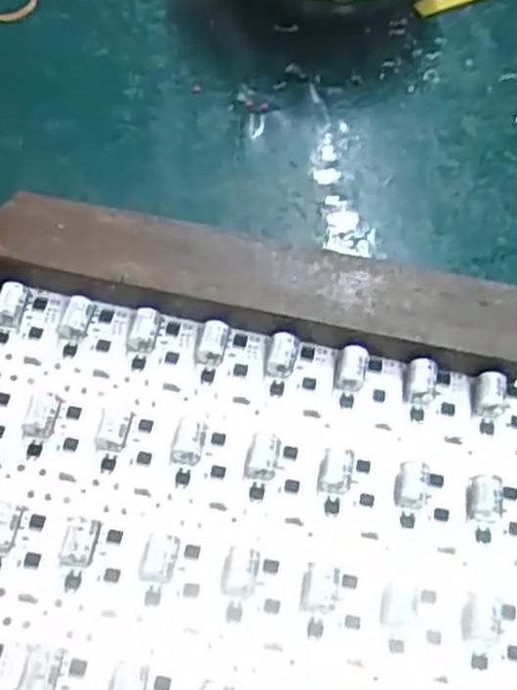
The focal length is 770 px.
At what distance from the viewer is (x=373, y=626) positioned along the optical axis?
0.784ft

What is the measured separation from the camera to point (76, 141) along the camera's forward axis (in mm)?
333

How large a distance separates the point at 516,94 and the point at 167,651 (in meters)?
0.287

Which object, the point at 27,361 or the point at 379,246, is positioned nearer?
the point at 27,361

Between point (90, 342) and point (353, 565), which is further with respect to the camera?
point (90, 342)

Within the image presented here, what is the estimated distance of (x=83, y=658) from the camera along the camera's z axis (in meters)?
0.230

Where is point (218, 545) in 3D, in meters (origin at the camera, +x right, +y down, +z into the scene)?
(-0.013, 0.065, 0.250)

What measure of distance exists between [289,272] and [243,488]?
0.264 ft

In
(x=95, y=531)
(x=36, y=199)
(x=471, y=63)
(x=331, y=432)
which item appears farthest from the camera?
(x=471, y=63)

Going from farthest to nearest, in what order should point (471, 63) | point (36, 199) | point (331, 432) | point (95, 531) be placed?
point (471, 63)
point (36, 199)
point (331, 432)
point (95, 531)

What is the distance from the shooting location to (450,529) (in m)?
0.256

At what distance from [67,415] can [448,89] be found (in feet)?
0.752

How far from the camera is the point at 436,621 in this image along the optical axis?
0.240 meters

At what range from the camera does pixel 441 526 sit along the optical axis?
256mm

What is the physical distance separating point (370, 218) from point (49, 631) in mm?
196

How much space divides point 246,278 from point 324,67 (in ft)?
0.446

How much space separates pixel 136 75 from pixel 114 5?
0.049 metres

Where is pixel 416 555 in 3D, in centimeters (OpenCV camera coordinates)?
(5.1, 6.9, 25.1)

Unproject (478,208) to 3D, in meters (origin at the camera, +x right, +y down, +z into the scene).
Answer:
(0.093, -0.058, 0.326)

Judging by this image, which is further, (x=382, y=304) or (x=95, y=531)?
(x=382, y=304)

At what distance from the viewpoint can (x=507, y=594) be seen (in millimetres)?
246

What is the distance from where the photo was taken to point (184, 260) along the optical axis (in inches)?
11.27

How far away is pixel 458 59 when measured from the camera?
37.0cm
